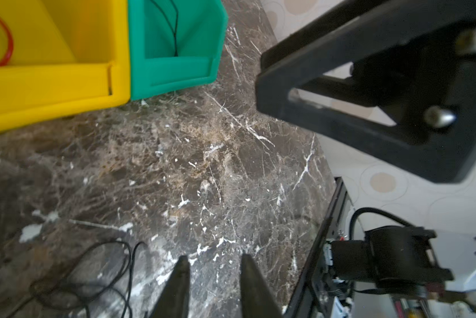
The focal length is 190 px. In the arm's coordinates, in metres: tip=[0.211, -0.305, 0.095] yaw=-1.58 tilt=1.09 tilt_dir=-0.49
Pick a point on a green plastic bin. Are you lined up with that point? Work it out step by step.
Green plastic bin: at (163, 72)
Going straight down, the gripper lands at: (139, 263)
Error right in the picture ≈ -0.021 m (measured in the arm's xy plane; from this camera angle, the point appears right of the landing spot)
Error up in the picture ≈ 0.142 m
Picture right, in the arm's axes = (cos(yaw), sin(yaw)) = (cos(-1.58), sin(-1.58)) = (-0.009, -1.000)
Picture up, in the arm's axes = (-sin(yaw), cos(yaw)) = (1.000, -0.009)
Move = error right * picture right + error up * picture up = -0.021 * (-0.009, -1.000) + 0.142 * (1.000, -0.009) = (0.142, 0.020) m
Target = tip + move = (0.211, -0.305) + (0.142, 0.020) = (0.353, -0.285) m
Length of the move = sqrt(0.142^2 + 0.020^2) = 0.143 m
Lined up (within 0.02 m)? 0.143 >= 0.02, so no
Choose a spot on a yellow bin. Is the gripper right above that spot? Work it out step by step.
Yellow bin: at (66, 75)
Going straight down, the gripper lands at: (139, 263)
Error right in the picture ≈ -0.080 m
Error up in the picture ≈ 0.097 m
Picture right, in the arm's axes = (cos(yaw), sin(yaw)) = (cos(-1.58), sin(-1.58)) = (-0.009, -1.000)
Picture up, in the arm's axes = (-sin(yaw), cos(yaw)) = (1.000, -0.009)
Move = error right * picture right + error up * picture up = -0.080 * (-0.009, -1.000) + 0.097 * (1.000, -0.009) = (0.098, 0.079) m
Target = tip + move = (0.211, -0.305) + (0.098, 0.079) = (0.309, -0.226) m
Length of the move = sqrt(0.098^2 + 0.079^2) = 0.126 m
Lined up (within 0.02 m)? 0.126 >= 0.02, so no
